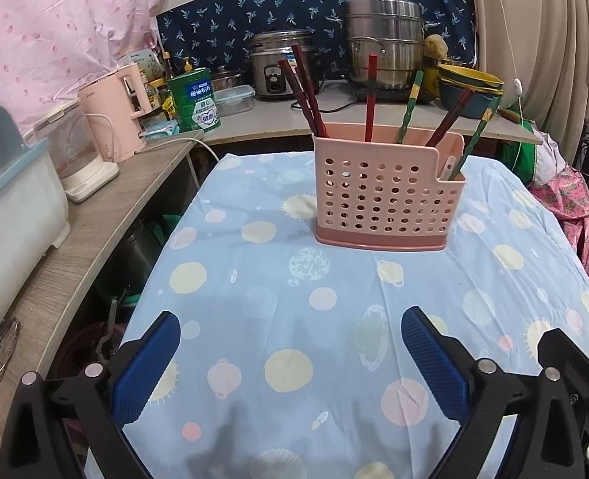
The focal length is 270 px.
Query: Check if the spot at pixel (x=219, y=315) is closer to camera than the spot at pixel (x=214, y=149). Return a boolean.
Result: True
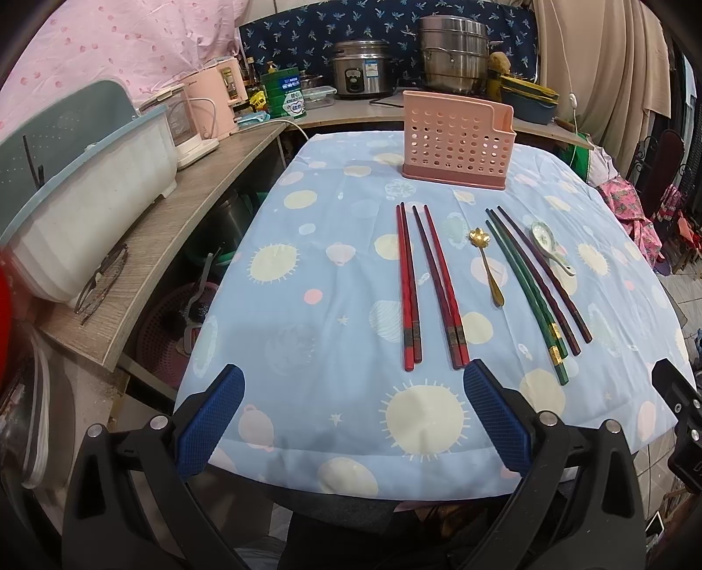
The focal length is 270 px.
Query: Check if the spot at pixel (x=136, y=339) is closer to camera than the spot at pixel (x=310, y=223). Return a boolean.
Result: False
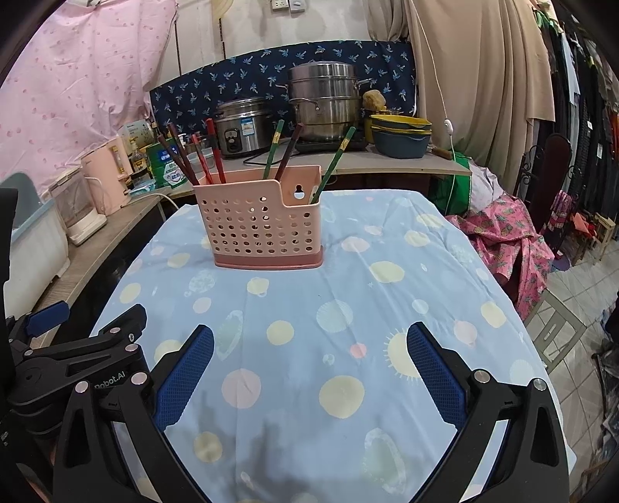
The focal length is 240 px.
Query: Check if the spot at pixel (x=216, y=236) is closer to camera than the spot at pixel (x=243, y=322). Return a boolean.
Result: False
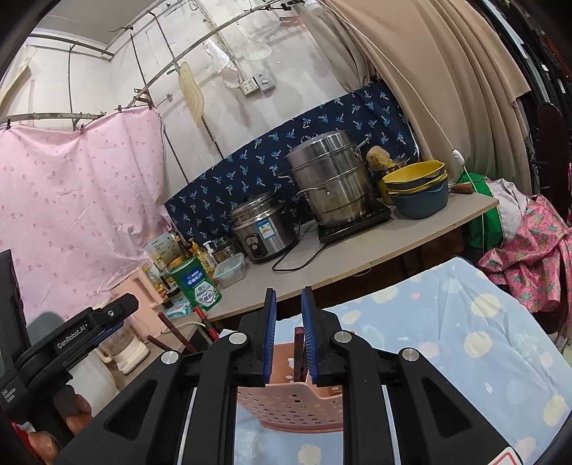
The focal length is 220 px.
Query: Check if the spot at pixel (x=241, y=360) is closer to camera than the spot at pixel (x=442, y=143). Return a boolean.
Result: True
